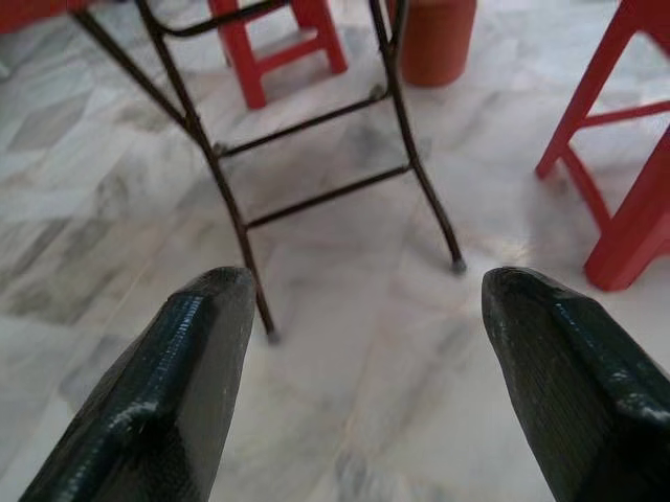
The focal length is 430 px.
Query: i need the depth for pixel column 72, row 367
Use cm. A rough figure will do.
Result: 94
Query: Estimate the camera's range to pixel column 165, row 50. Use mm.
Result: 618
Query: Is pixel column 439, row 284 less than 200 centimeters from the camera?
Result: Yes
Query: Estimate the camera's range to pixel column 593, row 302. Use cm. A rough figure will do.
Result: 7
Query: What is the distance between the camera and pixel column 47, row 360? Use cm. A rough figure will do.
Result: 97
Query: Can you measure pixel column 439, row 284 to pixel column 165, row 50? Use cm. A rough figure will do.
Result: 64
